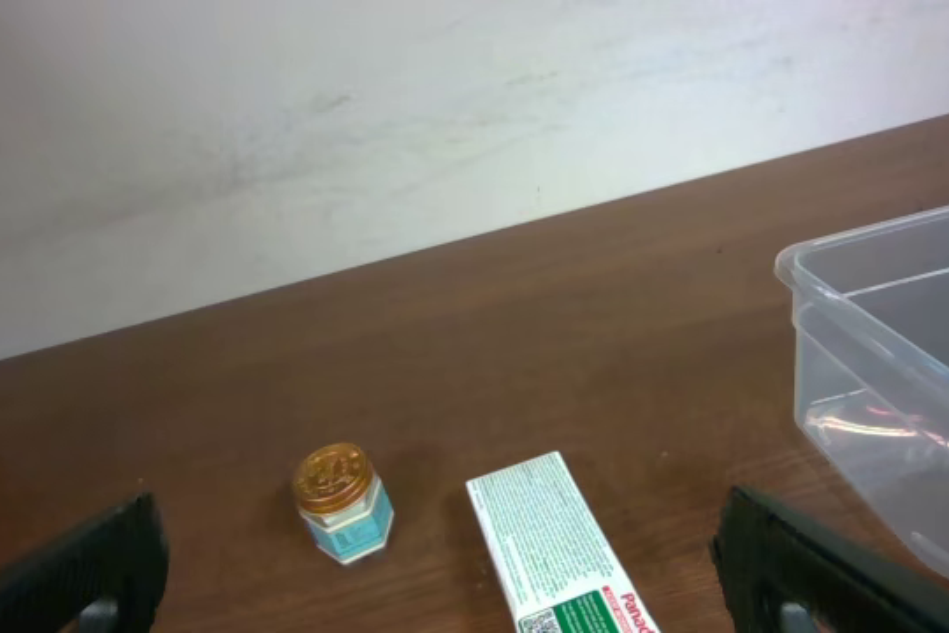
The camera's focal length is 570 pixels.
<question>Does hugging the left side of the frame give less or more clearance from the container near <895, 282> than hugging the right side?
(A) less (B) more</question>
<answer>B</answer>
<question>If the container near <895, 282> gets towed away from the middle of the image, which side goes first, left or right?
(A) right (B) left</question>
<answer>A</answer>
